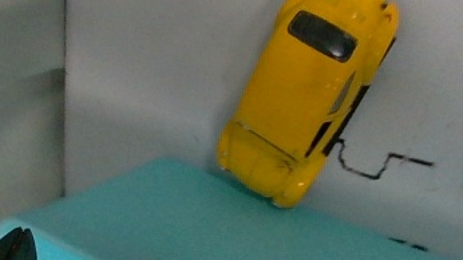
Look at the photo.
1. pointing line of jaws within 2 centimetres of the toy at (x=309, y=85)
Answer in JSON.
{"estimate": false}
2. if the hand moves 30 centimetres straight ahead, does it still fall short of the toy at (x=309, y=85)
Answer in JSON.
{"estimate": false}
